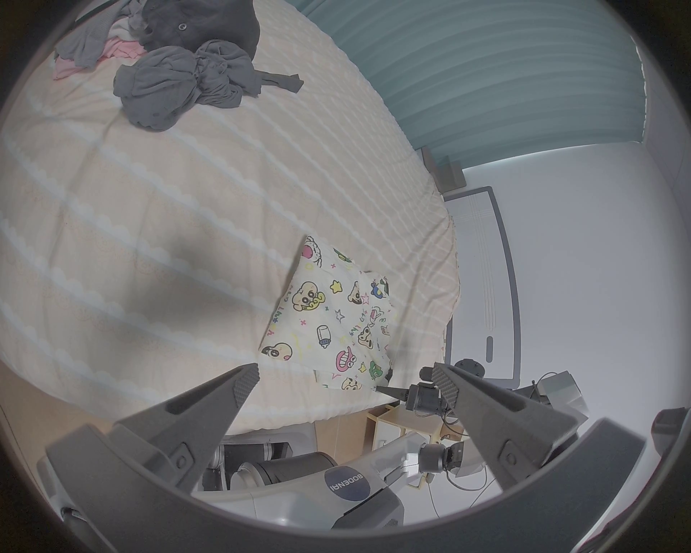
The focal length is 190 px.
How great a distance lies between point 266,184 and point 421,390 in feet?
1.544

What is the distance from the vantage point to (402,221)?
0.687 meters

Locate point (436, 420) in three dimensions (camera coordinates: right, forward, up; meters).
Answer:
(0.565, 0.901, -0.893)

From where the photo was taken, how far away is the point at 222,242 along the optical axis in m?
0.220

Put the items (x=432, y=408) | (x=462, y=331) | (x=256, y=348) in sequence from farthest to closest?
(x=462, y=331)
(x=432, y=408)
(x=256, y=348)

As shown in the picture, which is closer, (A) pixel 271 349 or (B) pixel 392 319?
(A) pixel 271 349

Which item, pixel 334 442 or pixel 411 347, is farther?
pixel 334 442

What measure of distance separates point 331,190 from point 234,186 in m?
0.218

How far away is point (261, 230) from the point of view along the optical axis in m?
0.264

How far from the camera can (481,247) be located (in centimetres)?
113.7

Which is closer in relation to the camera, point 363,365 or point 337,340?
point 337,340

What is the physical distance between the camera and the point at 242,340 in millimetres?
224

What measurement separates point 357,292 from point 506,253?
1275 millimetres

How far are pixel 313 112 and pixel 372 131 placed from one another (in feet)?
1.144

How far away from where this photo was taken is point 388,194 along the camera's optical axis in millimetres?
626

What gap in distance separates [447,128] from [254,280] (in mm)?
1781

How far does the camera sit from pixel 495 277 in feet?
3.326

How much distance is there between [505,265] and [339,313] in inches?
50.15

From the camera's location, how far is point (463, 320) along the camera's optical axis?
106.0 centimetres

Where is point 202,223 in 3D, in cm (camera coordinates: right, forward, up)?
(-18.3, 19.9, 6.8)

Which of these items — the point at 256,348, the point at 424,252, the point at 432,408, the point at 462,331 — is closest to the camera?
the point at 256,348

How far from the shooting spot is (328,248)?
1.016 feet

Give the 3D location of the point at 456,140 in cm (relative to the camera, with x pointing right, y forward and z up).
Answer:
(96.5, 123.5, 117.7)
